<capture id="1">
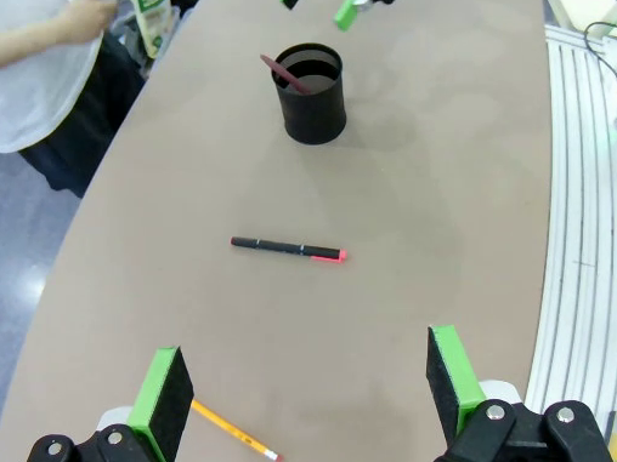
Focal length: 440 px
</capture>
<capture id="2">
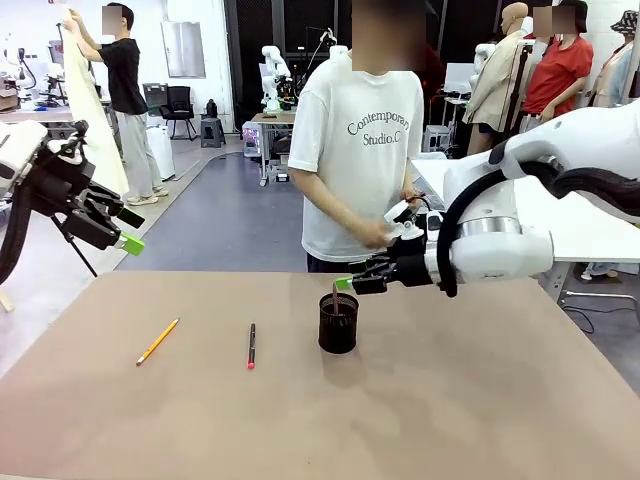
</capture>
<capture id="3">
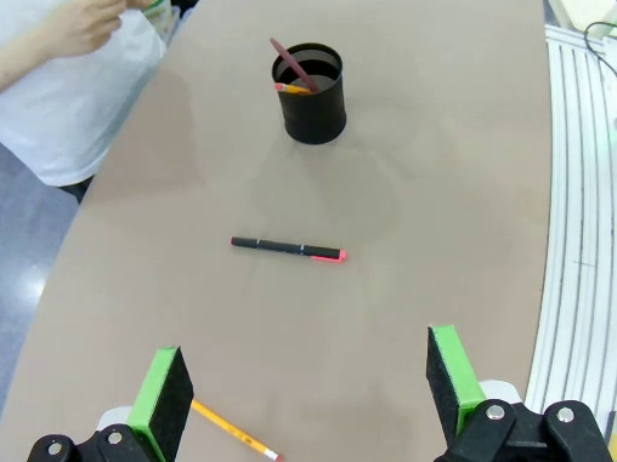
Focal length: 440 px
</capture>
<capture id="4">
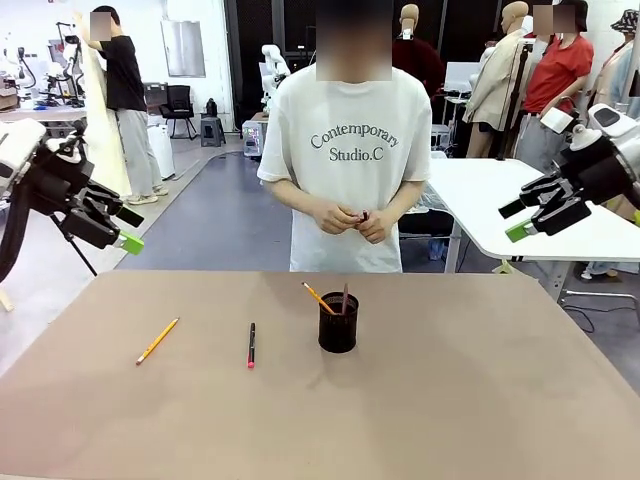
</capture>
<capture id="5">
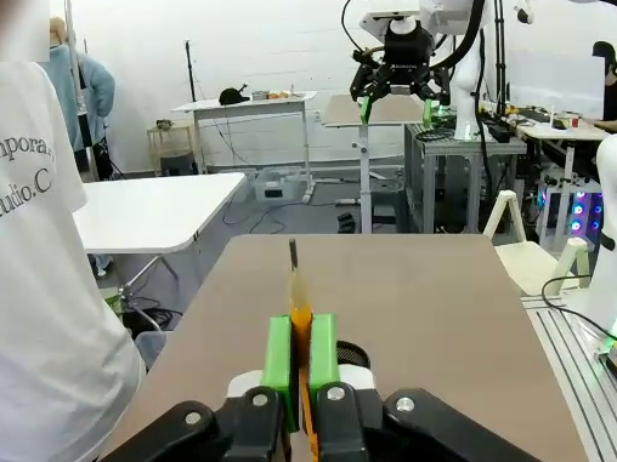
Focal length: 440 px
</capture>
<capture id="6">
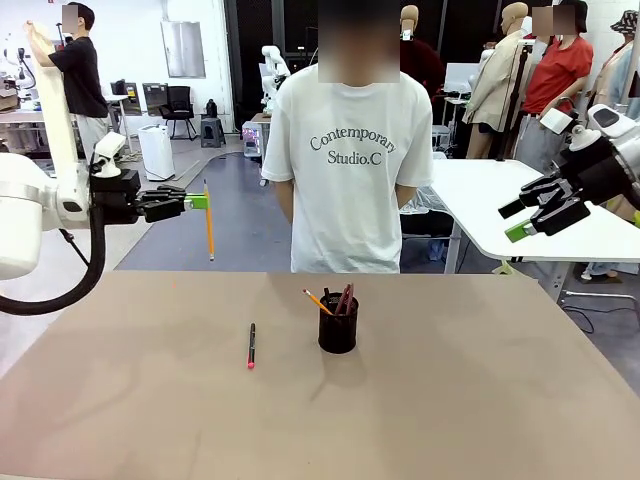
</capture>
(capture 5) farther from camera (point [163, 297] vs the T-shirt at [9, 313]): Point [163, 297]
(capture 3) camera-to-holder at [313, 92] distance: 18.5 in
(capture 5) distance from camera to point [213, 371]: 24.4 in
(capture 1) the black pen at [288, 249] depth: 19.5 in
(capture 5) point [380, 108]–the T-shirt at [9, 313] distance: 96.2 in
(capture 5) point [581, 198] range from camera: 98.6 in
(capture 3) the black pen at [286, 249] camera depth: 19.5 in
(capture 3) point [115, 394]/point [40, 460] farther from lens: Point [115, 394]
